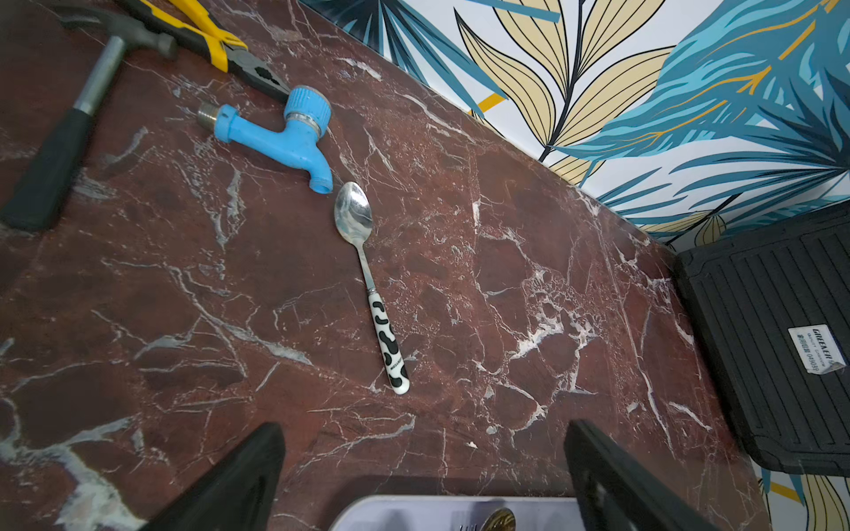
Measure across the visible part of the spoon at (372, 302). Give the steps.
True size ≈ 17.4 cm
Opposite edges: (346, 183), (391, 387)
Size in pixels = √((391 - 346)² + (387 - 183)²) = 209 px
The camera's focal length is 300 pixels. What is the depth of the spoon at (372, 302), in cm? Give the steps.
Distance from the camera = focal length × true size / size in pixels = 300 × 17.4 / 209 = 25.0 cm
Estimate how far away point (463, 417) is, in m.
0.28
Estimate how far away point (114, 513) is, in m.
0.16
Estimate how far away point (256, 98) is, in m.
0.28
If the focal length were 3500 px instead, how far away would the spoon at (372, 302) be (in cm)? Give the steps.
Distance from the camera = focal length × true size / size in pixels = 3500 × 17.4 / 209 = 291.4 cm
